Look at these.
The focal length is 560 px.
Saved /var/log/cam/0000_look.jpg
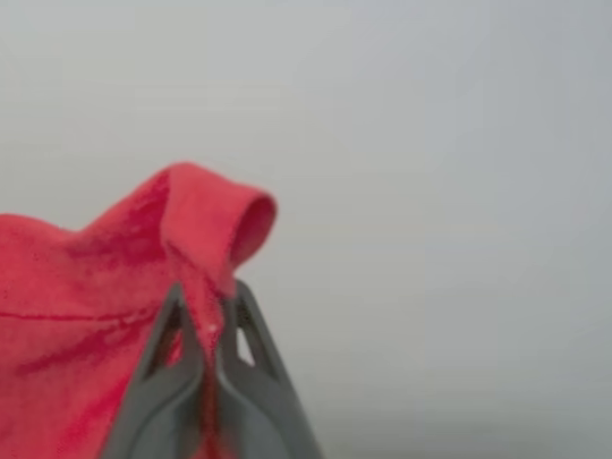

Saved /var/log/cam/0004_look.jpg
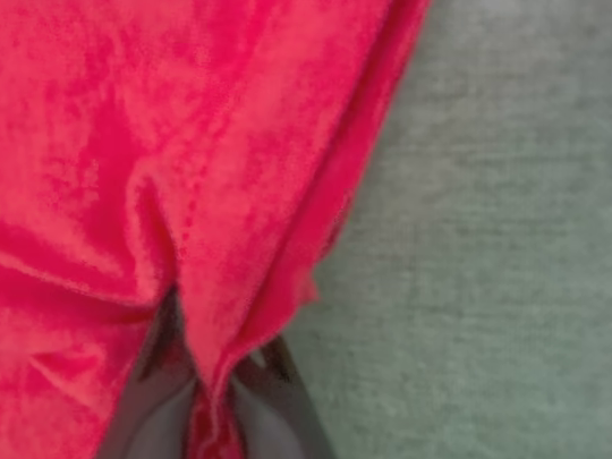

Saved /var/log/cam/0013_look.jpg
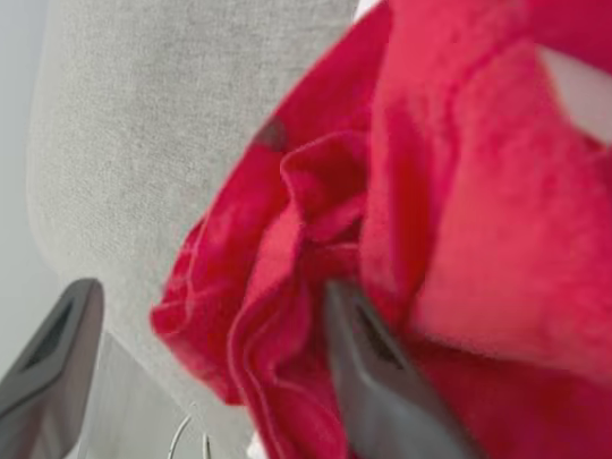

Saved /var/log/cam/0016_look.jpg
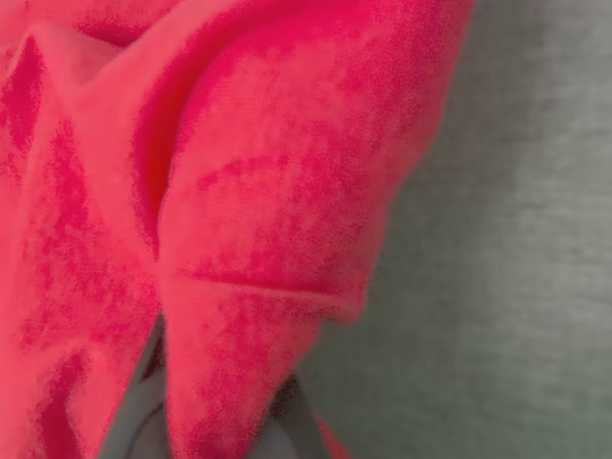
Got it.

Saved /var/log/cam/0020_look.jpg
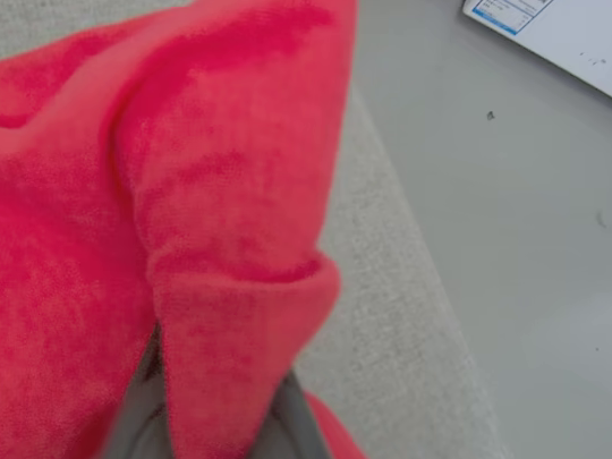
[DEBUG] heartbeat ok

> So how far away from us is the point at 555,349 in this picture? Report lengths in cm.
60.7 cm
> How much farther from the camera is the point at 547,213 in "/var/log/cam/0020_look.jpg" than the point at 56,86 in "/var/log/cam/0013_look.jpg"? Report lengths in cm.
29.5 cm
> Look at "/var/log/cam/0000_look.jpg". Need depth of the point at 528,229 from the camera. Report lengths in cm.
53.3 cm
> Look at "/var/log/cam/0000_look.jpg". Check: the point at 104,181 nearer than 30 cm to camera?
no
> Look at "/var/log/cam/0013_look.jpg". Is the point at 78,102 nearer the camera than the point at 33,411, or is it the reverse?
the point at 33,411
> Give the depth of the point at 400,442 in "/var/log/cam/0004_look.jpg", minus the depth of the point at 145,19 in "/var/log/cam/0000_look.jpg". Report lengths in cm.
-35.1 cm
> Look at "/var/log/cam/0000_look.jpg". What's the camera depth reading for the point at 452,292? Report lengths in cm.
56.6 cm
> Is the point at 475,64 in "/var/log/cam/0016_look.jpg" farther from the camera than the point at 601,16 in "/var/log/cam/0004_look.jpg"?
yes
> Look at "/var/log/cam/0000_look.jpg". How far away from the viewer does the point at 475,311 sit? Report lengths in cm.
57.6 cm
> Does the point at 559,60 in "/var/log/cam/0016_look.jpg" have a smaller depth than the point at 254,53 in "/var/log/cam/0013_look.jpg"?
yes
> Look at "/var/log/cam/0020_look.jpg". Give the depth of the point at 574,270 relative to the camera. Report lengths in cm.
64.9 cm
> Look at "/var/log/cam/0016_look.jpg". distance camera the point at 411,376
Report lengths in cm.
11.7 cm
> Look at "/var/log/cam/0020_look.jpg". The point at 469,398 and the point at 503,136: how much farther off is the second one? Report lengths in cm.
48.6 cm
